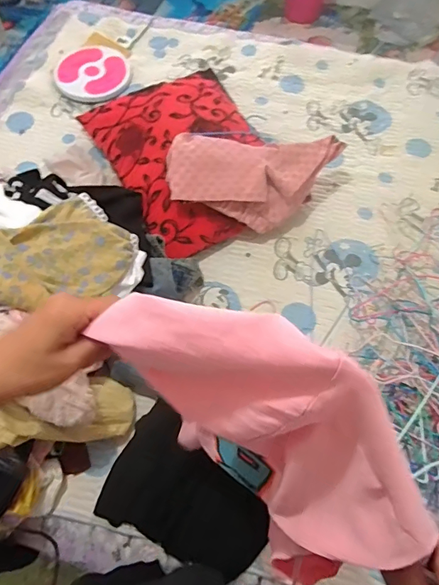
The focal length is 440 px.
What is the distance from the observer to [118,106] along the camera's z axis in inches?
49.60

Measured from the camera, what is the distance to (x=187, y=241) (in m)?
1.139

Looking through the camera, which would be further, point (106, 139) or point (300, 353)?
point (106, 139)

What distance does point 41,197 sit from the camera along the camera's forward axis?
947mm

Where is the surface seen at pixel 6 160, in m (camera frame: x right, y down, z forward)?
(-0.641, -0.396, 1.318)

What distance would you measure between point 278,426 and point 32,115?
141.5cm

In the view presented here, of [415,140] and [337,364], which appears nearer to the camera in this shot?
[337,364]

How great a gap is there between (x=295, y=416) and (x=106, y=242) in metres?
0.727

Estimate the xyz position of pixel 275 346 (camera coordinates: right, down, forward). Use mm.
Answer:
(36, 34, 282)

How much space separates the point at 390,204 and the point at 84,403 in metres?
0.996

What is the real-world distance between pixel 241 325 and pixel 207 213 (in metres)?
0.875

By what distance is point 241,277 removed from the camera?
1.175 m

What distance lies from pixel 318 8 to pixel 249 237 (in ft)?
5.587

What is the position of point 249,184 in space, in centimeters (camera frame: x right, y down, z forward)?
(7.6, -27.4, 111.0)

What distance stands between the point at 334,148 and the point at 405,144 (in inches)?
13.32

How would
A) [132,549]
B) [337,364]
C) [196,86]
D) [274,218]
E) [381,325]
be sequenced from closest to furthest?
[337,364], [132,549], [381,325], [274,218], [196,86]

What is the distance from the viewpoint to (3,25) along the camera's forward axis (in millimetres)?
2061

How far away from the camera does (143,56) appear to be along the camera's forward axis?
1512mm

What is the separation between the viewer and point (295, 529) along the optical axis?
37.7cm

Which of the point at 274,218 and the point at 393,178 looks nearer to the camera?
the point at 274,218

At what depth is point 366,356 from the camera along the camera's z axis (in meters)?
1.044

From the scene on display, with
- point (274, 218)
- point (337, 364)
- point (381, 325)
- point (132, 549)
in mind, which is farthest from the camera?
point (274, 218)

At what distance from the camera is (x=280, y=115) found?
141.9 cm
